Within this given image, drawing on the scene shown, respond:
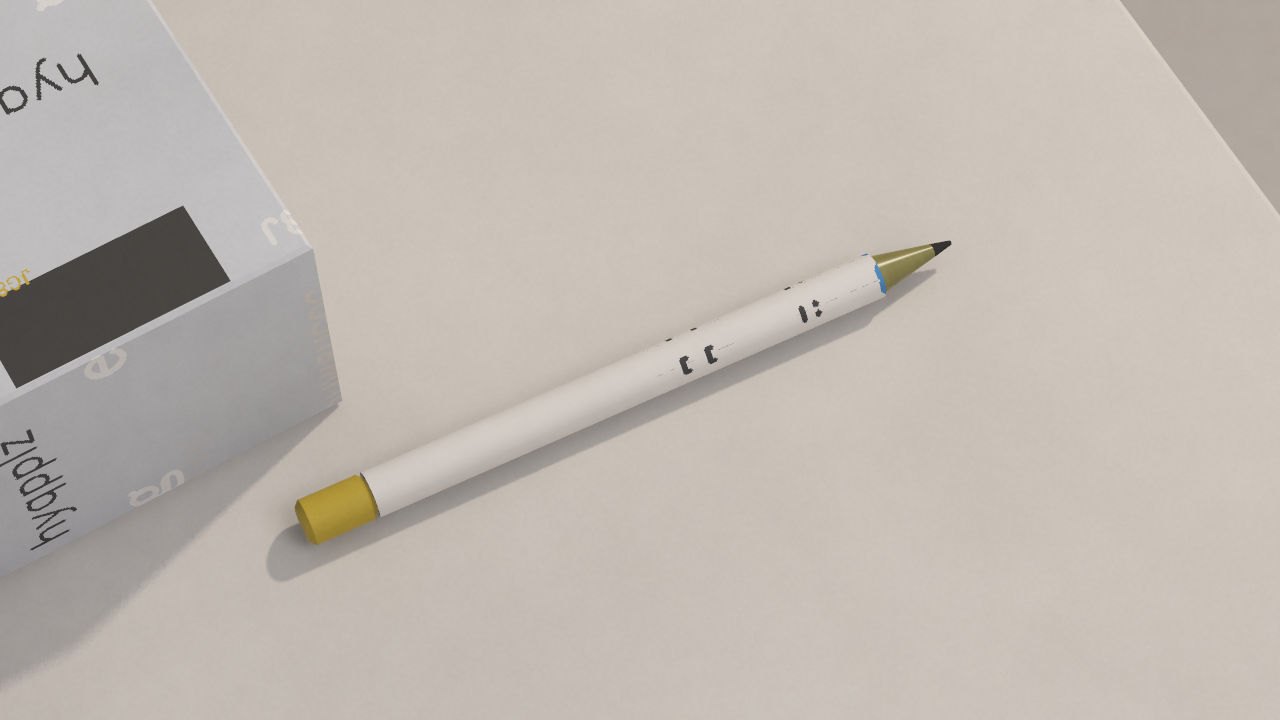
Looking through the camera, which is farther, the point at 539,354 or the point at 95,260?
the point at 539,354

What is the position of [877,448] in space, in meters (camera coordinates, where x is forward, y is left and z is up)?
(0.518, -0.043, -0.016)

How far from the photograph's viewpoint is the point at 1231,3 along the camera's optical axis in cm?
166.7

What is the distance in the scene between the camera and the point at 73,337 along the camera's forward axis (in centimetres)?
46.7

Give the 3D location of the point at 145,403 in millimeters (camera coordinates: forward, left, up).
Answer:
(486, 84, -7)

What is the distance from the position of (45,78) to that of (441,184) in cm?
8.5

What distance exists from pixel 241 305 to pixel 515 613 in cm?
7.4

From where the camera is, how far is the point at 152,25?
1.635 ft

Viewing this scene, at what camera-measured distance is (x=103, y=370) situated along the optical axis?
0.471 meters

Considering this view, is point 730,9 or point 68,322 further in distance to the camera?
point 730,9

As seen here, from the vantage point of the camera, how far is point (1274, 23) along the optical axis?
1660 millimetres

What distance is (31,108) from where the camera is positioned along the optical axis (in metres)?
0.490

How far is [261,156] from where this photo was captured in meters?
0.550

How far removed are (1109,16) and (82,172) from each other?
208 millimetres

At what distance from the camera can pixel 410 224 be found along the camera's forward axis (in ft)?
1.779

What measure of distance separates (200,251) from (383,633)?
0.249 feet

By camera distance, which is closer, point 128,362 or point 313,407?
point 128,362
